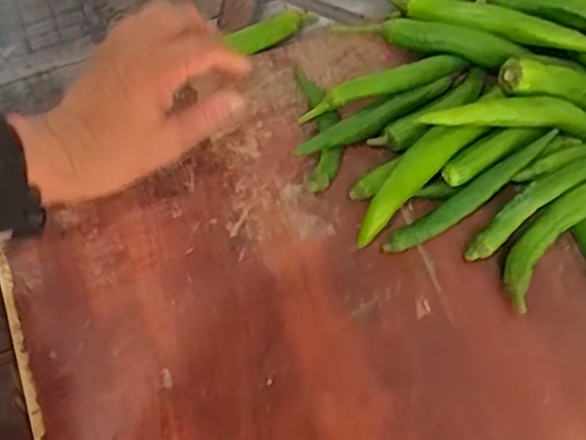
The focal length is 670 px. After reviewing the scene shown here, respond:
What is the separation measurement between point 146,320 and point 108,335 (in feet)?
0.087

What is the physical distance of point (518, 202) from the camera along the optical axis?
44.2cm

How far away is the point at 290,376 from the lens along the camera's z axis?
1.398 ft

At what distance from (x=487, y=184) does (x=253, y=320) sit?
0.597 ft

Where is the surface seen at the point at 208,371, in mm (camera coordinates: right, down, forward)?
(-54, 97, 425)

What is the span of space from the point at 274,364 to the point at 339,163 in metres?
0.150

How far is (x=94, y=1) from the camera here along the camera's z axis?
54.3 centimetres

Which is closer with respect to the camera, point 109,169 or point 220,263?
point 109,169

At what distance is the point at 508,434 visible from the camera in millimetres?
421

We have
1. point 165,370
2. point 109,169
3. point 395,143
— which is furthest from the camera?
point 395,143

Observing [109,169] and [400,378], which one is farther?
[400,378]

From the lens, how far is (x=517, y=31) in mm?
481

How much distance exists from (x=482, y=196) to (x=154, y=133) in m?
0.220

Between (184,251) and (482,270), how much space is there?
204mm

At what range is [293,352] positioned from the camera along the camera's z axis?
0.431 meters

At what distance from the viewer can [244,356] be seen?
0.429 m

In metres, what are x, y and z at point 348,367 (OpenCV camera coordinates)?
(0.036, 0.095, 0.429)

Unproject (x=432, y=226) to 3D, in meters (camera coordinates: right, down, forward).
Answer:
(0.094, 0.004, 0.451)

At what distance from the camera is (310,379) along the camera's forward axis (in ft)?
1.397

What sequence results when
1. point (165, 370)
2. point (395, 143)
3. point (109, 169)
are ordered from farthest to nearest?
point (395, 143) → point (165, 370) → point (109, 169)

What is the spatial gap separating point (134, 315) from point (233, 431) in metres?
0.099

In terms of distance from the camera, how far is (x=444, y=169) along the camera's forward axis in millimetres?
454

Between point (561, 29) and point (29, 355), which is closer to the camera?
point (29, 355)
